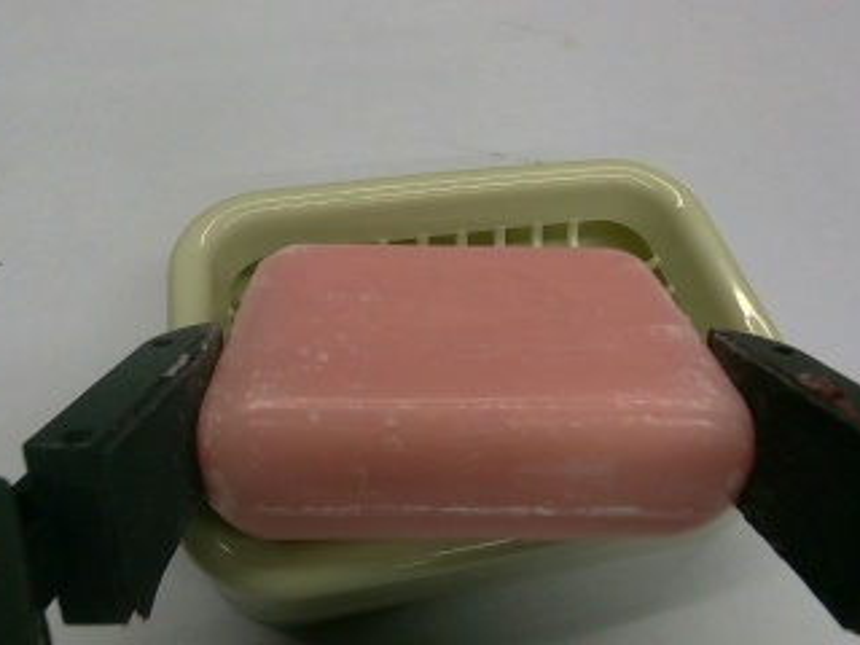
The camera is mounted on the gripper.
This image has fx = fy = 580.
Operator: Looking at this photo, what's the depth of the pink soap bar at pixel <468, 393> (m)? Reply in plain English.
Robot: The estimated depth of the pink soap bar at pixel <468, 393> from the camera is 0.070 m.
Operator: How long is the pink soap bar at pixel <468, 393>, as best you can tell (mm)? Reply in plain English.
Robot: A ruler laid along the pink soap bar at pixel <468, 393> would read about 67 mm.
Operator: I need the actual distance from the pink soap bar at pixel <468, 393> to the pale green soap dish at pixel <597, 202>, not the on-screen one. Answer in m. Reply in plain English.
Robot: A straight line from the pink soap bar at pixel <468, 393> to the pale green soap dish at pixel <597, 202> would be 0.092 m long.
